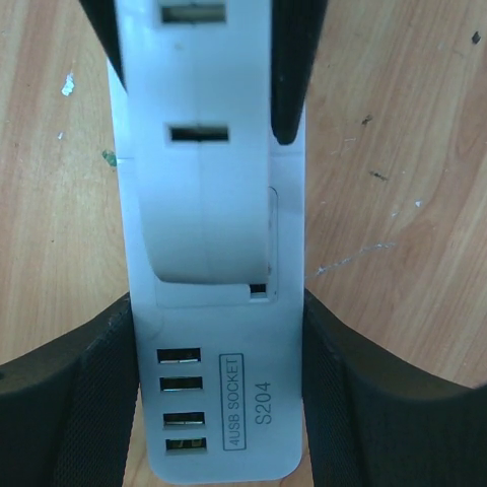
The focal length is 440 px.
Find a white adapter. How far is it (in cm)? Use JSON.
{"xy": [212, 178], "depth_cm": 6.4}
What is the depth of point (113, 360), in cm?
10.4
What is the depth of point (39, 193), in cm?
14.3
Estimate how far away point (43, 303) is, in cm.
15.3
